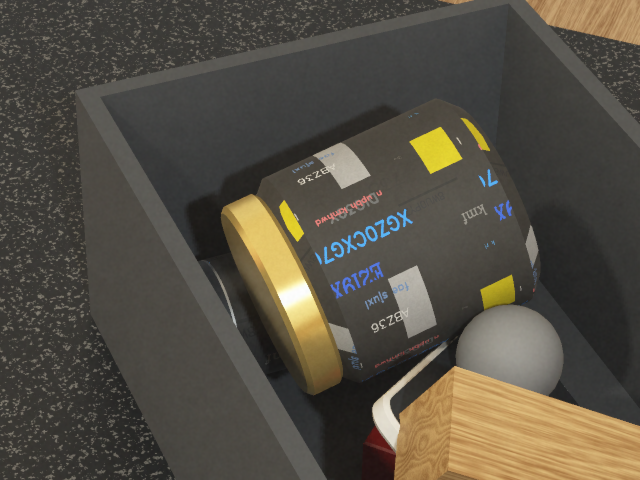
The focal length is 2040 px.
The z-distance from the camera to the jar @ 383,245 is 736 millimetres.
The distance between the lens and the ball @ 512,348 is 738 millimetres.
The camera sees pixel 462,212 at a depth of 740 millimetres.
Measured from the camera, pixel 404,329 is 748 millimetres away.
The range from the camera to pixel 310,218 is 739 millimetres.
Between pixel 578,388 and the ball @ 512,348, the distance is 131 millimetres.
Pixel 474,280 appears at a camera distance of 748 millimetres.
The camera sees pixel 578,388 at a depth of 860 millimetres.
